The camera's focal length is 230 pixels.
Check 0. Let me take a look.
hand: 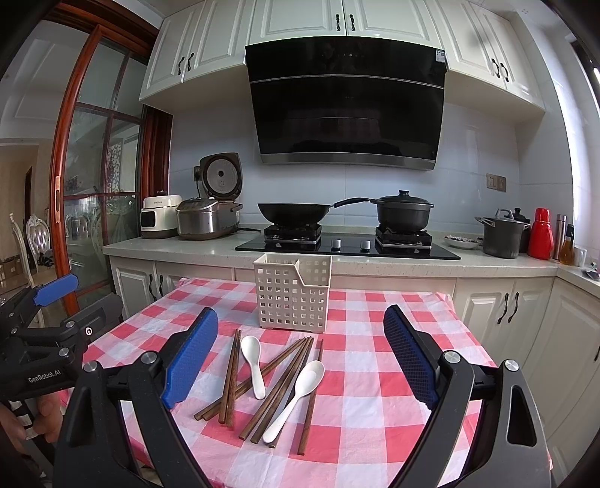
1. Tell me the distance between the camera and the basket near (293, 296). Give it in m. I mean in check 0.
0.44
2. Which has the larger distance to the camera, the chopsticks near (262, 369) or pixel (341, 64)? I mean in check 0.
pixel (341, 64)
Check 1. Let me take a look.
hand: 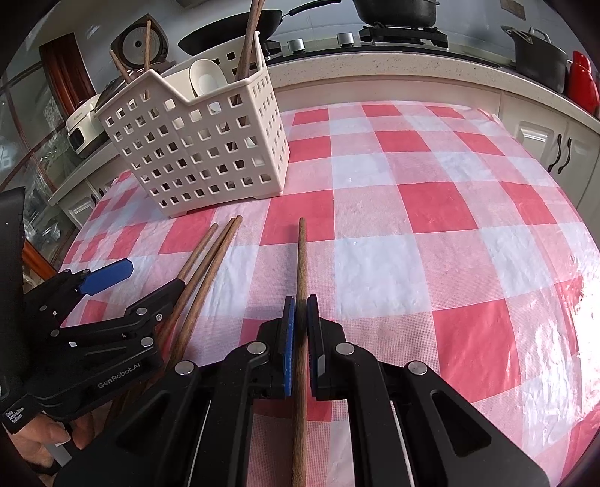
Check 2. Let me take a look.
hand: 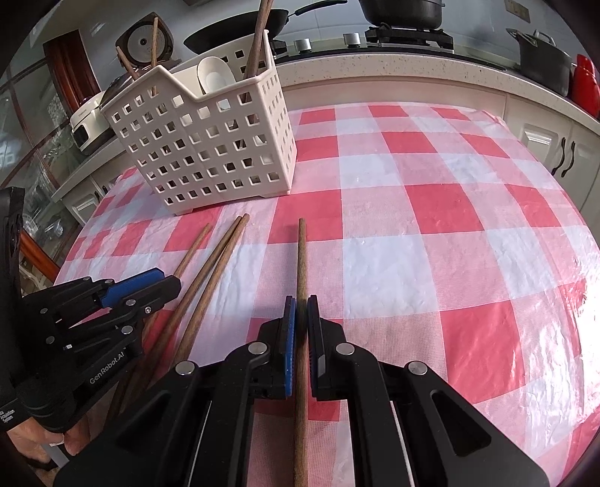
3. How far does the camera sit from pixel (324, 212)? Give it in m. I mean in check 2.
0.18
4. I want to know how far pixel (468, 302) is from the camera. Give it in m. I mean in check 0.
0.63
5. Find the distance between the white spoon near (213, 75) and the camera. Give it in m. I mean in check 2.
0.16
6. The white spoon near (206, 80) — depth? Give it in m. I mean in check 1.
0.16
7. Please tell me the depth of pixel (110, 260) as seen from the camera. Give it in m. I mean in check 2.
0.22
